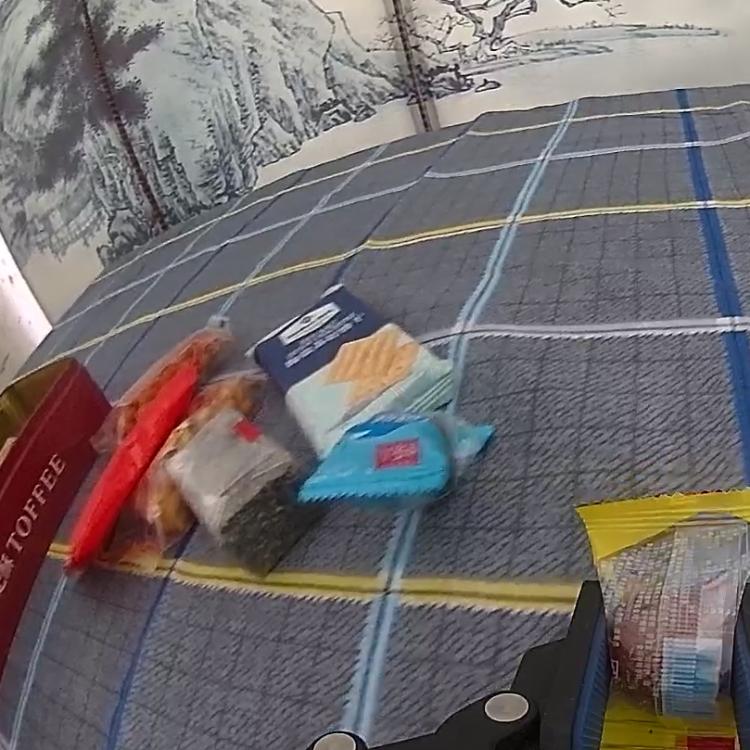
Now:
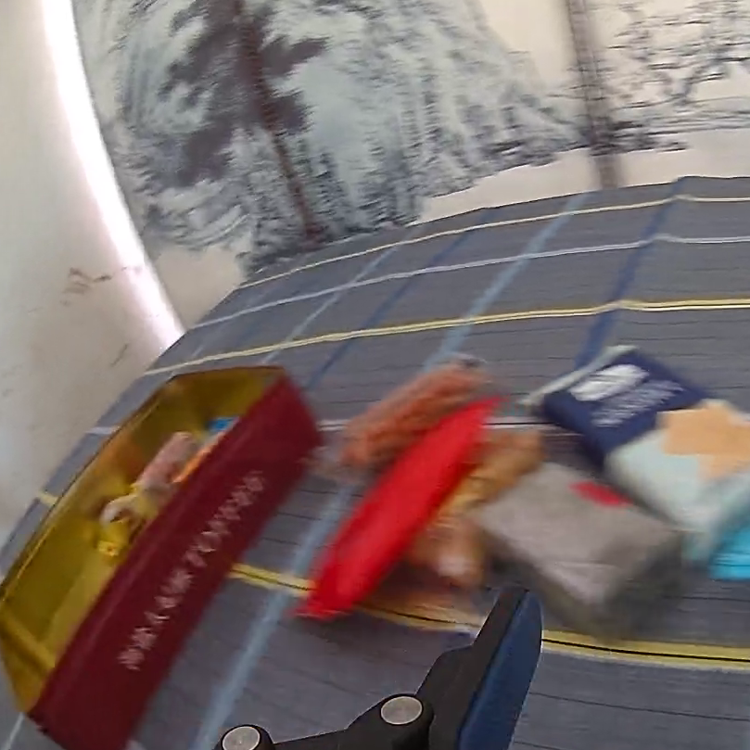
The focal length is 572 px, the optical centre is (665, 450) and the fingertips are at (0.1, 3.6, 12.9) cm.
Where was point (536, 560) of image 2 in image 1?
[194, 499]
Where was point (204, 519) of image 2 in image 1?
[20, 506]
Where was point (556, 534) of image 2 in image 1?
[208, 473]
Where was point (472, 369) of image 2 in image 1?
[219, 330]
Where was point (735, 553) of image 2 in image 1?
[317, 475]
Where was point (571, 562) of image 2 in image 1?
[211, 497]
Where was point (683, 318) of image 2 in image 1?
[415, 250]
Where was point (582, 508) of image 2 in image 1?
[231, 446]
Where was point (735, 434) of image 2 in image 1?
[393, 356]
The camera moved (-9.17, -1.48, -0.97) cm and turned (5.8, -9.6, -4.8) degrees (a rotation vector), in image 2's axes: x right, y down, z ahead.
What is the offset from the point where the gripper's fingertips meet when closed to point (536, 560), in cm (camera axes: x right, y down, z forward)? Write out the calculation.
Match in image 1: (194, 499)
Lens distortion: too large to triangulate
Depth ≈ 17.0 cm
Right of the camera ≈ -4.0 cm
Down from the camera ≈ 3.4 cm
Offset = (right, down, depth) − fingertips = (-4.0, 3.4, 17.0) − (0.1, 3.6, 12.9) = (-4.1, -0.2, 4.1) cm
Between the fingers? no
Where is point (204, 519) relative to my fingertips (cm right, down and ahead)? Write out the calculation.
Match in image 1: (20, 506)
Lens distortion: too large to triangulate
Depth ≈ 20.1 cm
Right of the camera ≈ -21.5 cm
Down from the camera ≈ 3.2 cm
Offset = (right, down, depth) − fingertips = (-21.5, 3.2, 20.1) − (0.1, 3.6, 12.9) = (-21.6, -0.4, 7.2) cm
Between the fingers? no
